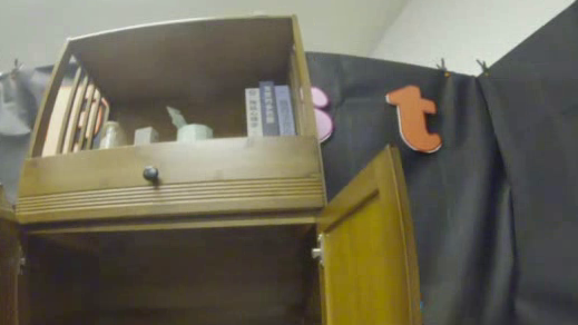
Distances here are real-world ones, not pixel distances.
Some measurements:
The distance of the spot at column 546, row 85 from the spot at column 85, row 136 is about 155 cm.
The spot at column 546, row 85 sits 107 cm from the camera.
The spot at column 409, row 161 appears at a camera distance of 120 cm.
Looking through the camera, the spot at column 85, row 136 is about 86 cm away.
